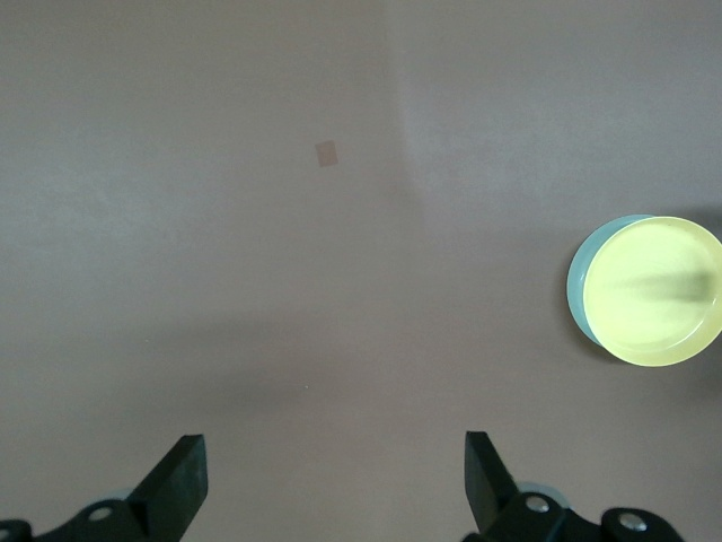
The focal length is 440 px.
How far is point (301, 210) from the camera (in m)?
0.554
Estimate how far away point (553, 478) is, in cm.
58.8
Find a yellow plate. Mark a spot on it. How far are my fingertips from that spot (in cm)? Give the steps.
Where the fingertips would meet: at (337, 441), depth ≈ 16.4 cm
Yellow plate: at (652, 285), depth ≈ 54.7 cm
Ahead = object depth − fingertip depth = 54.7 − 16.4 = 38.3 cm
Right of the fingertips ≈ 37.3 cm
Down from the fingertips ≈ -5.1 cm
Straight-line distance = √(ahead² + right² + down²) = √(38.3² + 37.3² + (-5.1)²) = 53.7 cm
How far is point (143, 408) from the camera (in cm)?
58.6
